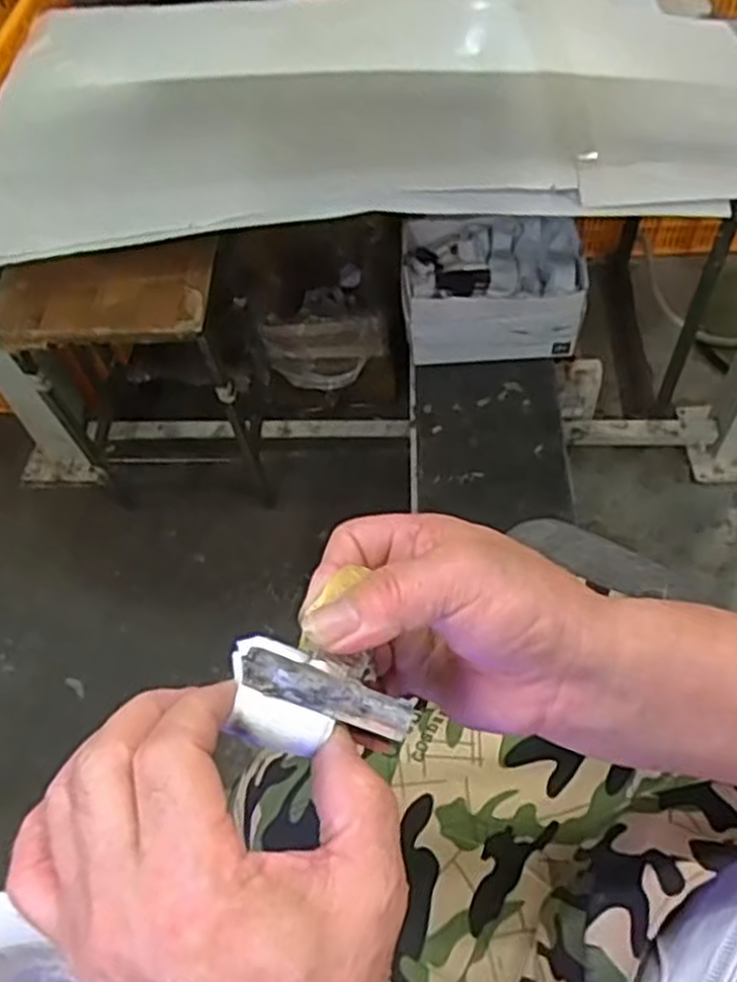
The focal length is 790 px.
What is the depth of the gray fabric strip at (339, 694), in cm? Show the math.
Edge pixels: (241, 659), (414, 723)
Physical span ≈ 6.7 cm
Span in pixels = √((414 - 241)² + (723 - 659)²) = 184 px
Depth = focal length · physical span / span in pixels = 790 · 6.7 / 184 = 28.8 cm
